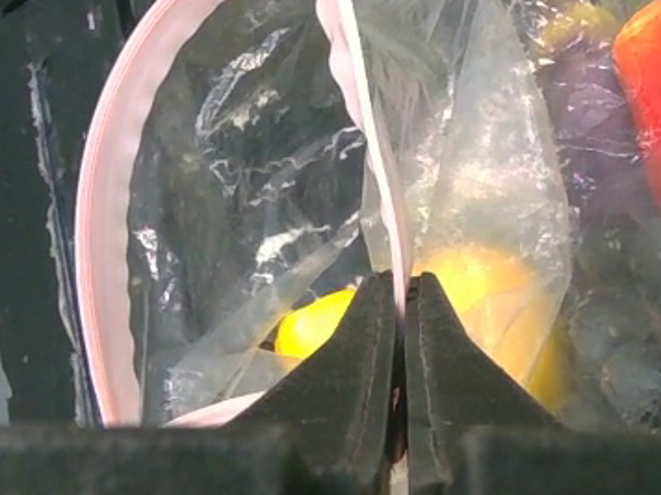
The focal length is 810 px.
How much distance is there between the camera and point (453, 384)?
9.1 cm

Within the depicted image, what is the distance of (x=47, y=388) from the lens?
16.29 inches

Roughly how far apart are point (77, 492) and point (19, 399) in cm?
42.1

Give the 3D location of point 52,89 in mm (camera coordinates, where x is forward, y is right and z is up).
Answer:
(446, -149, 86)

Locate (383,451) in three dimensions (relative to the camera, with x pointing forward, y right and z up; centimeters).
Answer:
(7.6, 0.5, -1.9)

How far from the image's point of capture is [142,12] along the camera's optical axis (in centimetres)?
41.9

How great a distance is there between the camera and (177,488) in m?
0.034

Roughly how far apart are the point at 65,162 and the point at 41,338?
3.55 inches

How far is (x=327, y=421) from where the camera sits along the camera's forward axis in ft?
0.269

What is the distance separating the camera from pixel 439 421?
8.1cm

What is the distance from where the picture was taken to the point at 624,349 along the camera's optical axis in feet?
0.609

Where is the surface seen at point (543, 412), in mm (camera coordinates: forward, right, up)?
(82, 22, -17)

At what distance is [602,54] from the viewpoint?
21.2cm

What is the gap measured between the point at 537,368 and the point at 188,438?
16.0cm

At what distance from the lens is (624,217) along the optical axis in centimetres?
19.8
